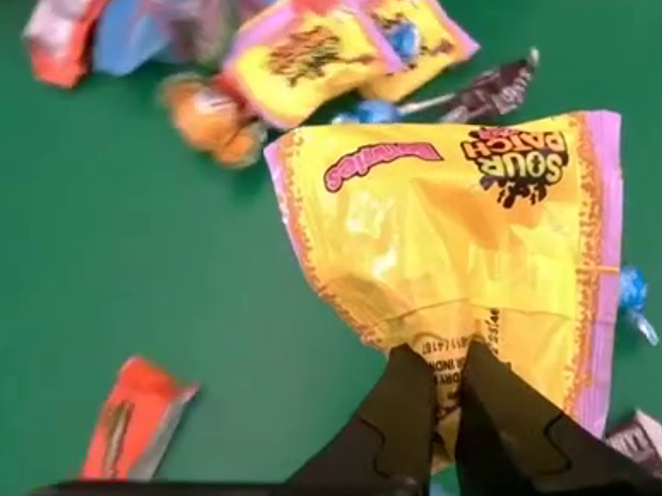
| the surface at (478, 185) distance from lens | 10.6 cm |
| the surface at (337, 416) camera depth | 24.4 cm |
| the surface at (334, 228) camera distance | 10.5 cm |
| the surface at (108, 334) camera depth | 26.1 cm |
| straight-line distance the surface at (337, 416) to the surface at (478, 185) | 16.5 cm |
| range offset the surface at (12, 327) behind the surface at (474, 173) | 15.7 cm |
